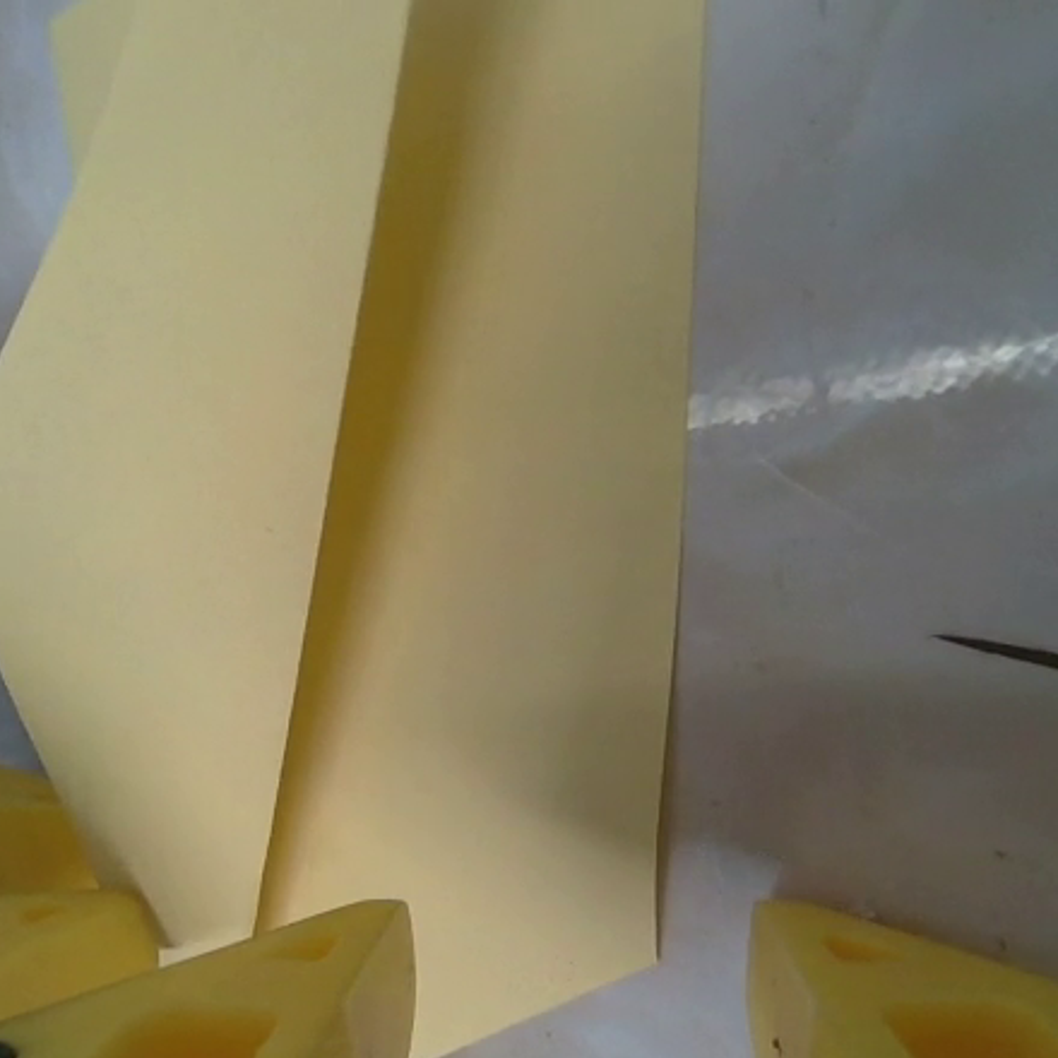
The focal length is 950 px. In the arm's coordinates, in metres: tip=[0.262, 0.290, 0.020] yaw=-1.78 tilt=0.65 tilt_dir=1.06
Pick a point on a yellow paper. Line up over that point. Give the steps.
Yellow paper: at (472, 775)
Where the gripper would land: (642, 893)
Offset right in the picture ≈ -0.023 m
Offset up in the picture ≈ 0.007 m
Picture right, in the arm's axes = (cos(yaw), sin(yaw)) = (cos(-1.78), sin(-1.78)) = (-0.208, -0.978)
Picture up, in the arm's axes = (-sin(yaw), cos(yaw)) = (0.978, -0.208)
Move = offset right * picture right + offset up * picture up = -0.023 * (-0.208, -0.978) + 0.007 * (0.978, -0.208) = (0.012, 0.021) m
Target = tip + move = (0.262, 0.290) + (0.012, 0.021) = (0.274, 0.311) m
Length of the move = sqrt(0.012^2 + 0.021^2) = 0.024 m
Lined up already (within 0.02 m)? 0.024 >= 0.02, so no
